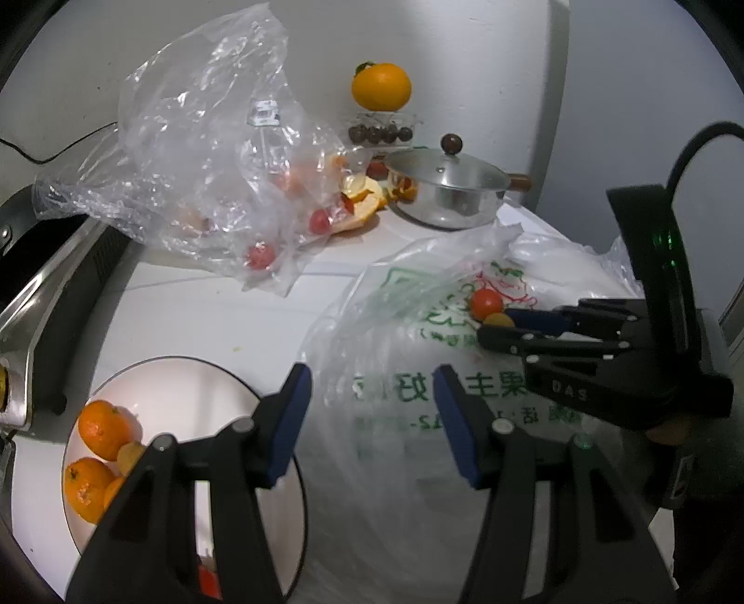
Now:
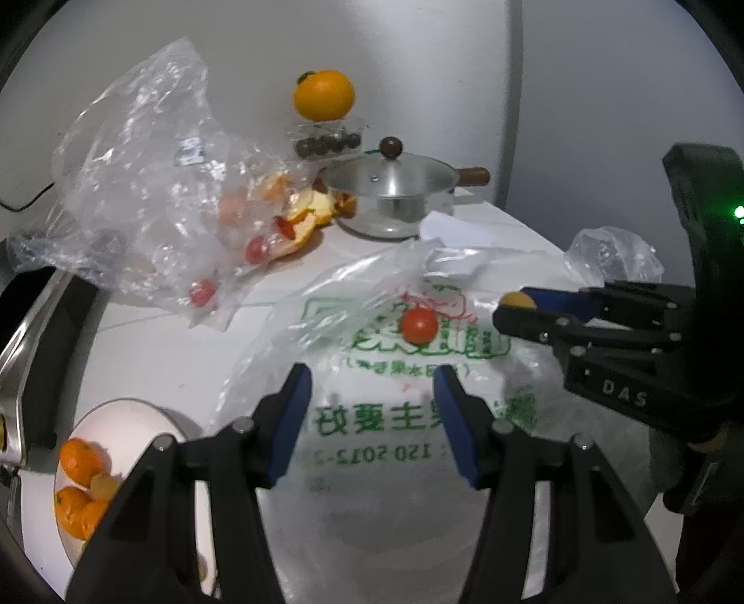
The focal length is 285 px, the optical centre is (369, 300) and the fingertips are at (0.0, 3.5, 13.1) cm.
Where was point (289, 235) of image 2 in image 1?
[351, 212]
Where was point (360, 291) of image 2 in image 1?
[440, 266]
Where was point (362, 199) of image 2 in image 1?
[423, 188]
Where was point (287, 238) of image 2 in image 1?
[350, 214]
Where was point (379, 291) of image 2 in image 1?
[457, 269]
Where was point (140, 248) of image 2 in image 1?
[199, 201]
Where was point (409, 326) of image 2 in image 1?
[478, 304]
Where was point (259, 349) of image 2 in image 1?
[341, 312]
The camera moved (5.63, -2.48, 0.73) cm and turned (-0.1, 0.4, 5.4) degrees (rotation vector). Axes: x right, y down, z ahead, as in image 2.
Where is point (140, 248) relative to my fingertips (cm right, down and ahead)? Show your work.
Match in image 1: (199, 201)
Lens distortion: too large to triangulate
Estimated depth ≈ 20.6 cm
Right of the camera ≈ -22.2 cm
Down from the camera ≈ -5.0 cm
Offset = (right, down, depth) - fingertips = (-22.2, -5.0, 20.6) - (0.0, 3.5, 13.1) = (-22.2, -8.5, 7.5) cm
Would the fingertips close on that exact spot? no
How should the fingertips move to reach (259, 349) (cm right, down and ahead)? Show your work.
Match in image 1: (341, 312)
Lens distortion: too large to triangulate
Estimated depth ≈ 17.3 cm
Right of the camera ≈ -7.2 cm
Down from the camera ≈ 3.2 cm
Offset = (right, down, depth) - fingertips = (-7.2, 3.2, 17.3) - (0.0, 3.5, 13.1) = (-7.2, -0.3, 4.2) cm
Would the fingertips close on that exact spot? no
